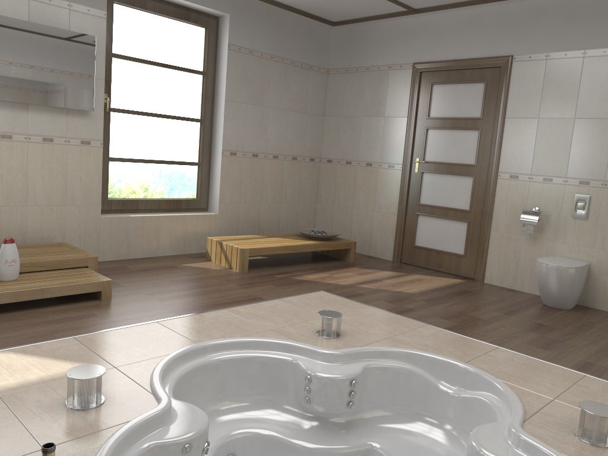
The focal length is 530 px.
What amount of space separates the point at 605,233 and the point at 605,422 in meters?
2.64

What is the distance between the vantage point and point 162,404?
2.15m

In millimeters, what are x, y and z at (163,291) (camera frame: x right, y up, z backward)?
(-1036, -471, -3884)

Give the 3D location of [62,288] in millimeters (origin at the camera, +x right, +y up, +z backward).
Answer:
(-1534, -382, -3338)

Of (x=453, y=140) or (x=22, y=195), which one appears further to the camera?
(x=453, y=140)

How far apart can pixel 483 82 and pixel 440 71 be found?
0.50 meters

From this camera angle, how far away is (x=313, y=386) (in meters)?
2.77

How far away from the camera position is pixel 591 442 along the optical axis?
216cm

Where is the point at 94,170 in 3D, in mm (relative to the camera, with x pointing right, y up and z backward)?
(-1801, 498, -4532)

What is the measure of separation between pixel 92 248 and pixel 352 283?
231cm

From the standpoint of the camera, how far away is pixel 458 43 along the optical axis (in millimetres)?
5187

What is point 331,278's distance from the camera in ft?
15.6

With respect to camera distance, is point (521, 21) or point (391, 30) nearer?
point (521, 21)

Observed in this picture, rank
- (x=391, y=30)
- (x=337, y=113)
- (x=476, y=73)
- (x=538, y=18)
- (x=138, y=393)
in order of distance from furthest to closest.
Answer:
(x=337, y=113)
(x=391, y=30)
(x=476, y=73)
(x=538, y=18)
(x=138, y=393)

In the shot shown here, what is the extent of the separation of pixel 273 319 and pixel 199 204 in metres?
2.43

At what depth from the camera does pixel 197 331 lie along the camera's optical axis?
3100mm

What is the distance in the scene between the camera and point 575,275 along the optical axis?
4140mm

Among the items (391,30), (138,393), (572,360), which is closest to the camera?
(138,393)

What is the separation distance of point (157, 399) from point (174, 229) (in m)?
3.12

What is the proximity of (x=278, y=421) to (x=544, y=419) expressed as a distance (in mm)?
1351

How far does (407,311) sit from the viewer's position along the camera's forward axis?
3883 mm

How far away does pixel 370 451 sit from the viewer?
2762mm

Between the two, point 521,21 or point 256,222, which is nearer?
point 521,21
